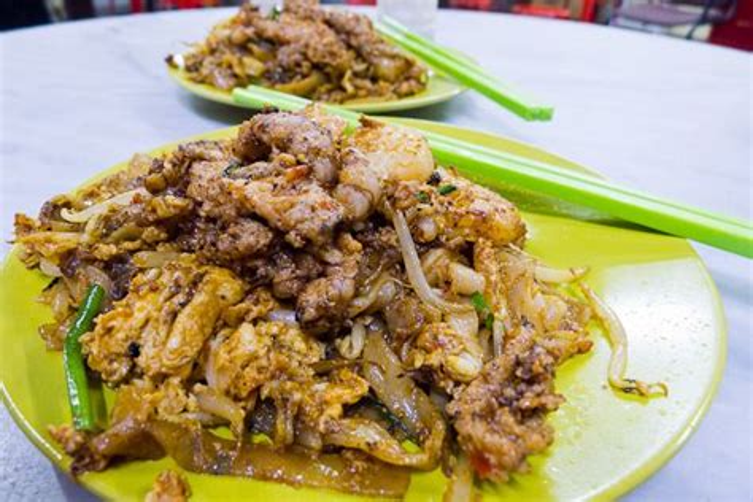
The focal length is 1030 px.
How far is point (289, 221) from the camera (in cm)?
49.4
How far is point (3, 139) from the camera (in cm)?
76.9
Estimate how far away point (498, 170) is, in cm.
60.1
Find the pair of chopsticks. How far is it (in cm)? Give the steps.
Pixel: (464, 72)
Edges: (375, 23), (550, 119)
Size in pixels = √((550 - 375)² + (119 - 23)²) = 200 px
True size ≈ 14.9 cm
Depth = focal length · true size / size in pixels = 1030 · 14.9 / 200 = 76.7 cm
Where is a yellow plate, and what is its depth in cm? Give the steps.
Pixel: (412, 102)
Edges: (167, 70), (459, 92)
Size in pixels = √((459 - 167)² + (92 - 70)²) = 293 px
True size ≈ 22.6 cm
Depth = focal length · true size / size in pixels = 1030 · 22.6 / 293 = 79.4 cm
